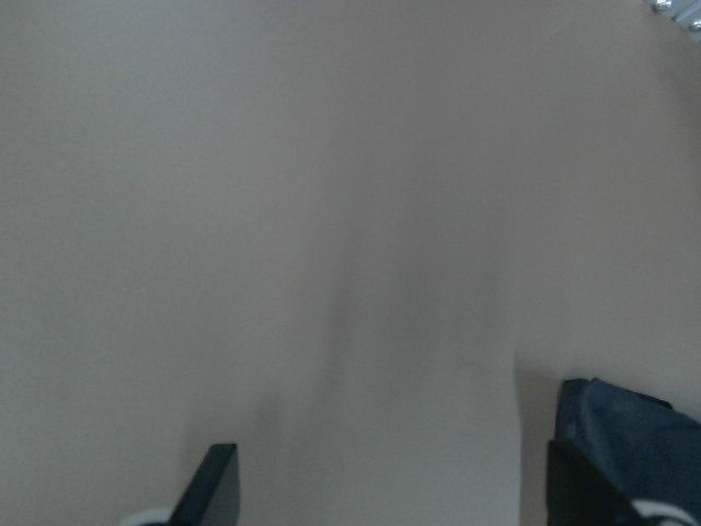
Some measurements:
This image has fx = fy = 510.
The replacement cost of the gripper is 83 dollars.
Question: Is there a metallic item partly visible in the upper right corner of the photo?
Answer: Yes, a metallic item is partly visible there.

Question: Check: the spot at <624, 439> nearer than 200 mm to camera? Reply YES or NO.
Answer: NO

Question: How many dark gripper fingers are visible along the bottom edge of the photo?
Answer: Two gripper fingers

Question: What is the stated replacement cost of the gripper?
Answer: 83 dollars

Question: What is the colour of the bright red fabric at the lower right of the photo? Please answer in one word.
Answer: Blue

